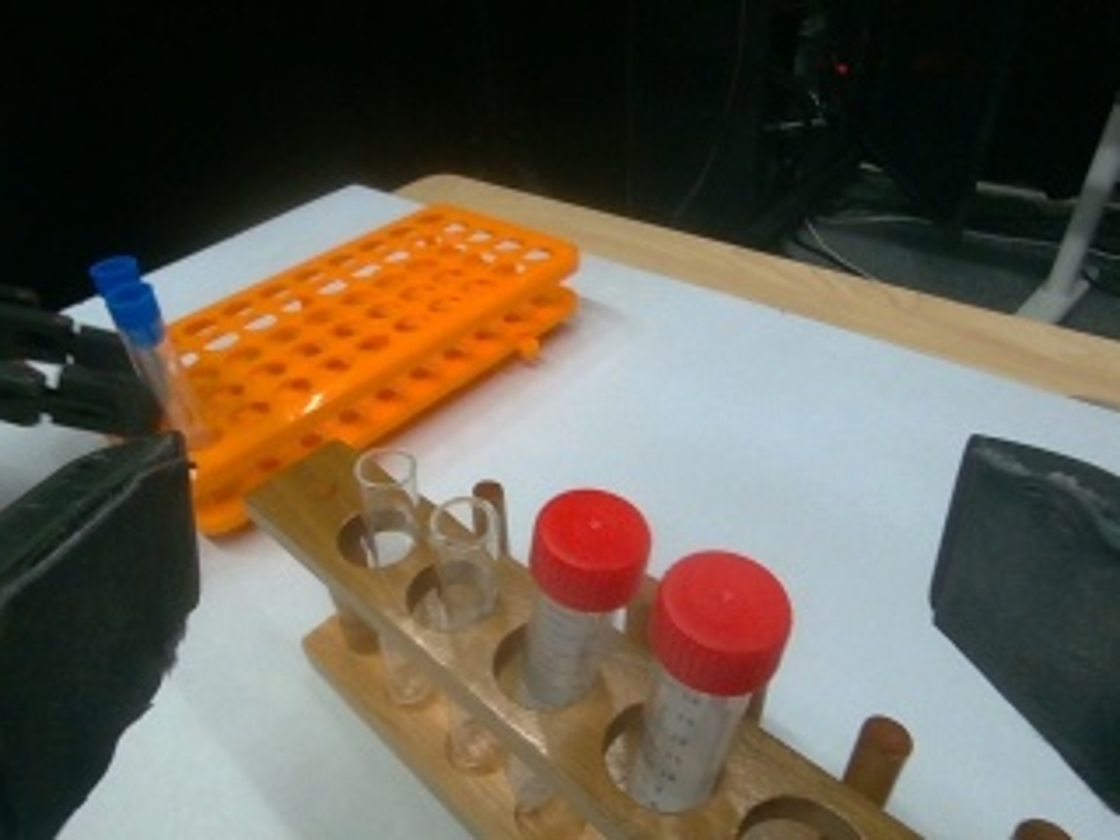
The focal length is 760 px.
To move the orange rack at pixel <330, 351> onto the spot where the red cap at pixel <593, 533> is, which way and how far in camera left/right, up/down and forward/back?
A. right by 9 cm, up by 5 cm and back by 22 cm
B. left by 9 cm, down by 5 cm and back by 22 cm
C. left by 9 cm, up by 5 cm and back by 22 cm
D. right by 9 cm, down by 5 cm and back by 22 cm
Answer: D
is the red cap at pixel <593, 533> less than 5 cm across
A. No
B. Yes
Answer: B
